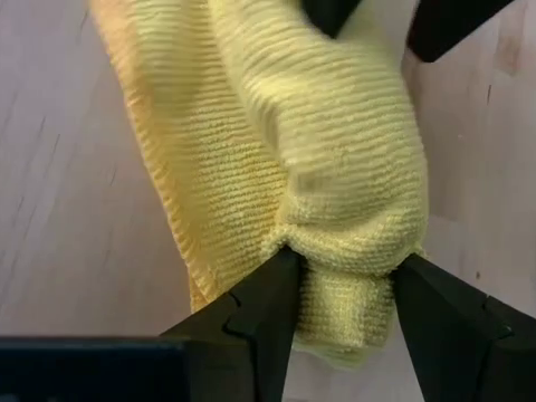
range to the yellow roll at pixel x=343, y=293: 9 centimeters
